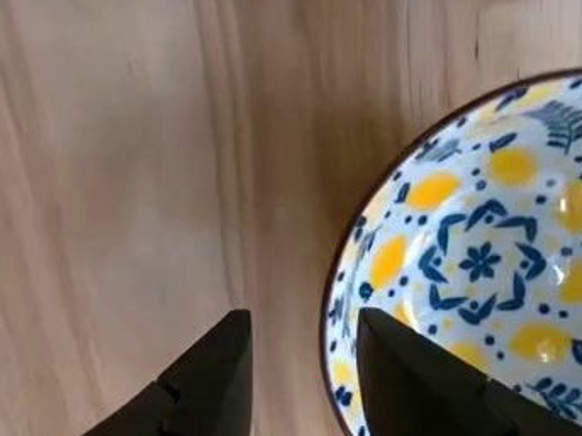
The sideways correction needed to align the end effector with the patterned mini bowl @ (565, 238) is 9 centimeters to the right.
The patterned mini bowl lies ahead of the gripper tips, along the gripper axis, by 7 centimeters.
